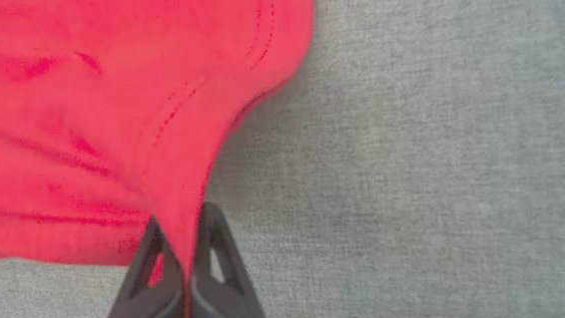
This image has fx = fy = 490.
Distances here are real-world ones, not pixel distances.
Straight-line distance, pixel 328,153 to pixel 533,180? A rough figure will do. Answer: Around 49 millimetres.
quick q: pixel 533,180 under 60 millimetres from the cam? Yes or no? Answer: no
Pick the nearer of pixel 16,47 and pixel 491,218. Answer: That's pixel 491,218.
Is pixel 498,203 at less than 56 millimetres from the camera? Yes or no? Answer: no
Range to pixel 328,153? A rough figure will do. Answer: It's 143 millimetres away.
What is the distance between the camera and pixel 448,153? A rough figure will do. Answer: About 136 millimetres.
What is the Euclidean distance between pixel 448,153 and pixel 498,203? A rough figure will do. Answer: That's roughly 16 millimetres.
